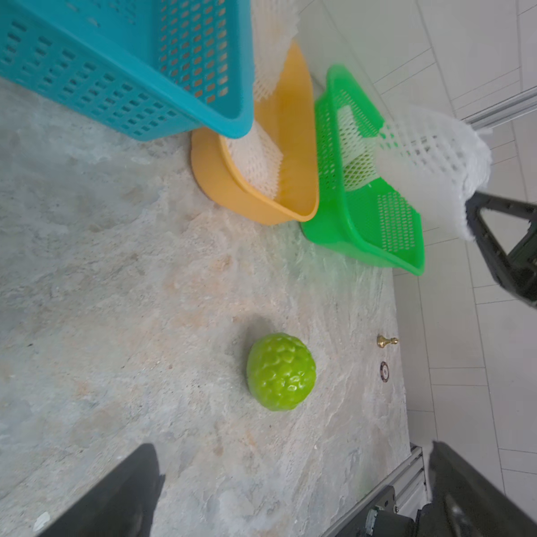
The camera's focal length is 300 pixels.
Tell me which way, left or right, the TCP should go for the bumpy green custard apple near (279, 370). Going by the photo, left.
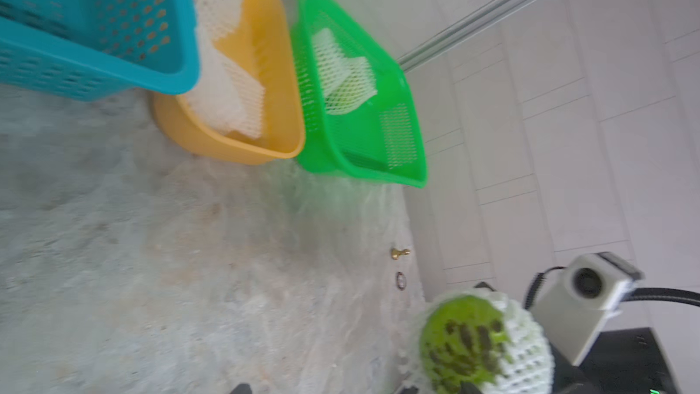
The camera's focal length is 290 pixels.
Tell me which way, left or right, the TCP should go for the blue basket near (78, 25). Going by the photo, left.
